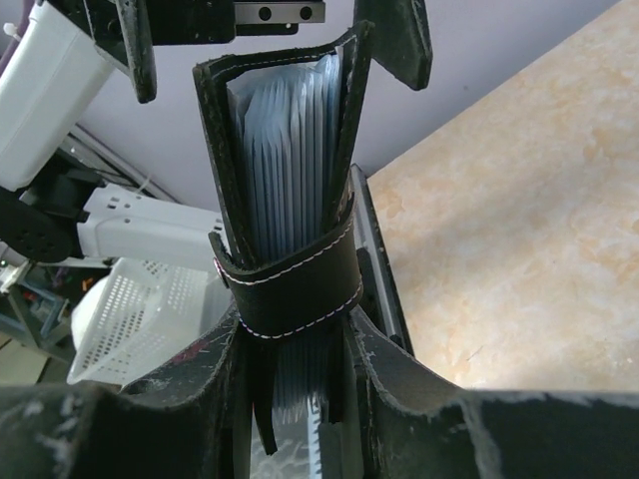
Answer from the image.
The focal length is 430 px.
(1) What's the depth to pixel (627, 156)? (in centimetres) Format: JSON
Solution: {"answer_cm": 42.1}
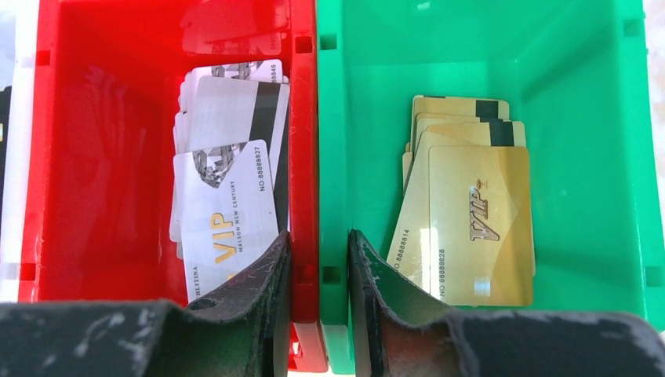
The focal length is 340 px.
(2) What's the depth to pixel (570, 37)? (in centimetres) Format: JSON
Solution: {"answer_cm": 15.8}
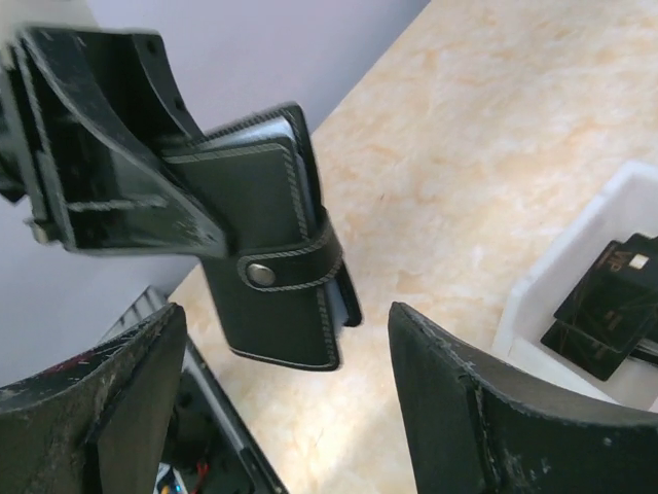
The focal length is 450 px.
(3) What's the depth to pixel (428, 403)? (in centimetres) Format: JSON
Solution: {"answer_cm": 10.6}
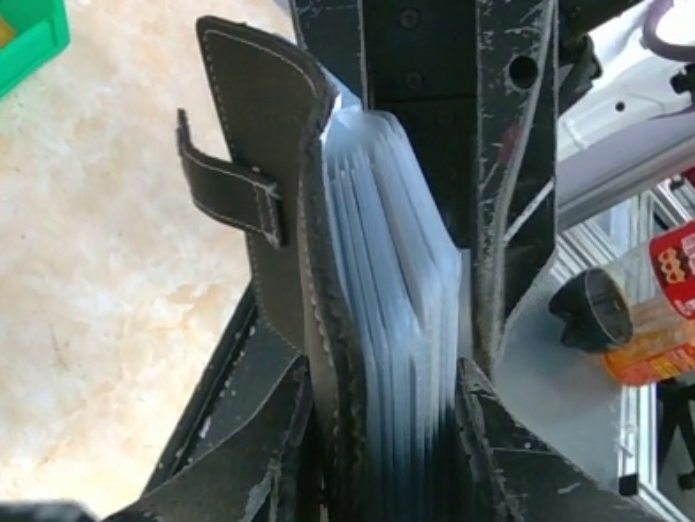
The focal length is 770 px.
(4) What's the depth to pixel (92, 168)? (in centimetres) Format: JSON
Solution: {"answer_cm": 57.8}
